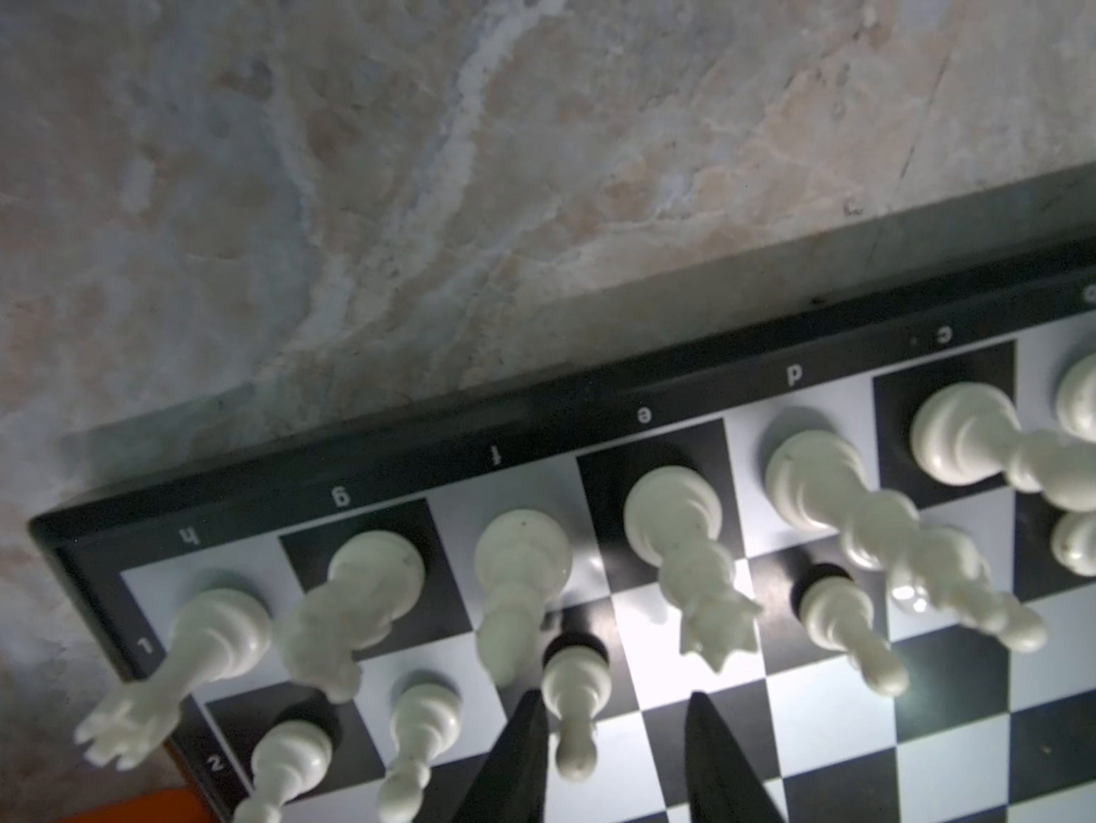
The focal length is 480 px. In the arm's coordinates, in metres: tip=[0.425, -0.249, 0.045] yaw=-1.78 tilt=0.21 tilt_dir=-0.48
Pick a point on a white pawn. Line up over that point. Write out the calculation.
White pawn: at (575, 687)
Spot straight below the gripper: (606, 663)
Offset right in the image ~ -0.008 m
Offset up in the image ~ -0.003 m
Image right, in the arm's axes = (cos(yaw), sin(yaw)) = (cos(-1.78), sin(-1.78)) = (-0.208, -0.978)
Image up, in the arm's axes = (-sin(yaw), cos(yaw)) = (0.978, -0.208)
Move = offset right * image right + offset up * image up = -0.008 * (-0.208, -0.978) + (-0.003) * (0.978, -0.208) = (-0.001, 0.008) m
Target = tip + move = (0.425, -0.249) + (-0.001, 0.008) = (0.424, -0.241) m
Length of the move = sqrt((-0.001)**2 + 0.008**2) = 0.008 m
Already lined up (within 0.02 m)? 0.008 < 0.02, so yes
